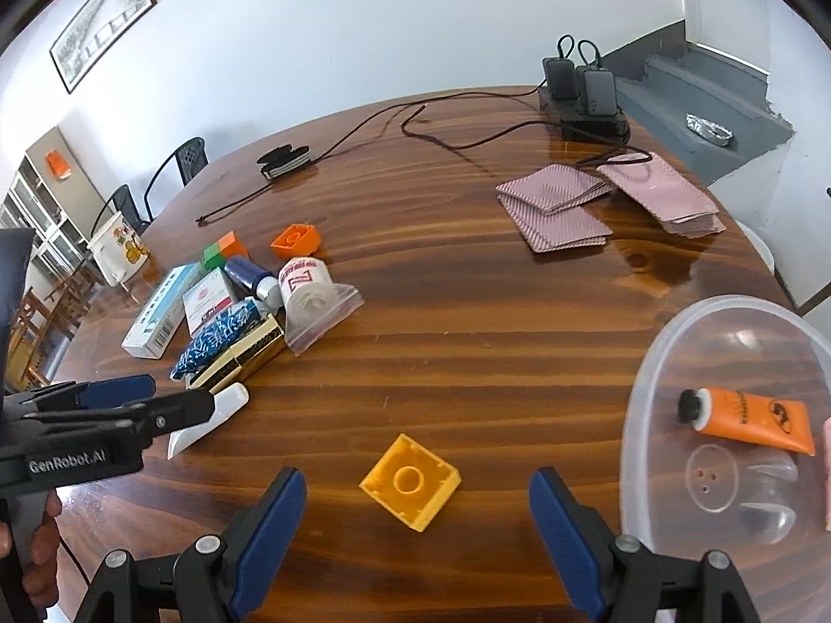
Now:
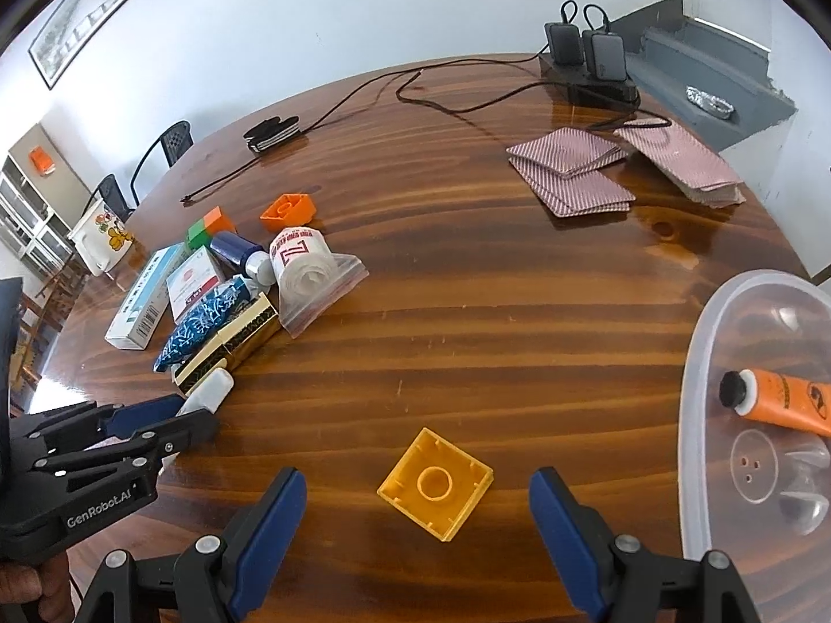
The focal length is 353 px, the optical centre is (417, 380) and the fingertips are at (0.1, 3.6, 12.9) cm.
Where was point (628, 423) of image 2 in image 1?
[583, 437]
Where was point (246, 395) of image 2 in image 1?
[252, 404]
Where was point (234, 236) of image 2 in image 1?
[247, 261]
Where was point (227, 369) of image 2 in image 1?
[241, 383]
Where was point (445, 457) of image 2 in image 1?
[418, 459]
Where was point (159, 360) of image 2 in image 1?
[176, 369]
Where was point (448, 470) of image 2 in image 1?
[420, 470]
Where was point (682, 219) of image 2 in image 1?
[658, 250]
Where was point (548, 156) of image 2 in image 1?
[534, 193]
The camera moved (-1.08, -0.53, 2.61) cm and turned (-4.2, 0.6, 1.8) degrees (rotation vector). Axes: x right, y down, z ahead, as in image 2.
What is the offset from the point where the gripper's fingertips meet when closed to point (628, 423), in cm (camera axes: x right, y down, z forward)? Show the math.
Match in image 1: (583, 437)
Lens distortion: too large to triangulate
Depth by eye ≈ 13.7 cm
Right of the camera ≈ 9.5 cm
Down from the camera ≈ 1.9 cm
From the fingertips = (right, down, depth) − fingertips = (9.5, 1.9, 13.7) − (0.1, 3.6, 12.9) = (9.4, -1.7, 0.8) cm
Between the fingers? no
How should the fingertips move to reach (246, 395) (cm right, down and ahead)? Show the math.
Match in image 1: (252, 404)
Lens distortion: too large to triangulate
Depth by eye ≈ 19.1 cm
Right of the camera ≈ -10.1 cm
Down from the camera ≈ 0.9 cm
From the fingertips = (right, down, depth) − fingertips = (-10.1, 0.9, 19.1) − (0.1, 3.6, 12.9) = (-10.2, -2.7, 6.2) cm
Between the fingers? no
